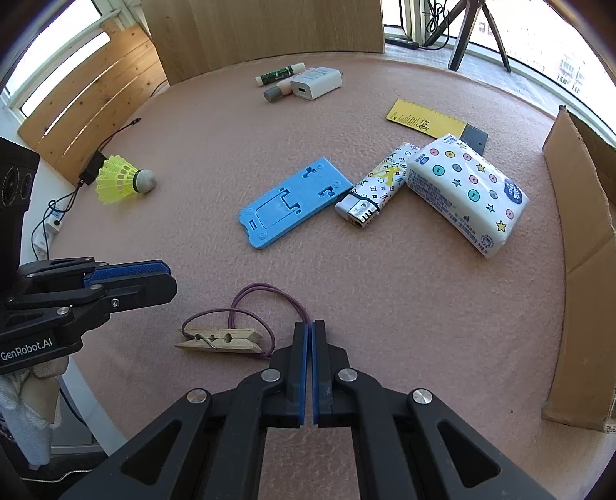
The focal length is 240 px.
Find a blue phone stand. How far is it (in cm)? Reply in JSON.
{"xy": [293, 202], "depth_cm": 15.5}
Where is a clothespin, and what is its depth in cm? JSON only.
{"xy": [220, 340], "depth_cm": 12.4}
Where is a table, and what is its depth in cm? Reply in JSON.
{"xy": [385, 308], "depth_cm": 12.4}
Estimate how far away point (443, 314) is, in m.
0.115
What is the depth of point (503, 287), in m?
0.109
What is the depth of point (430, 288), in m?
0.121
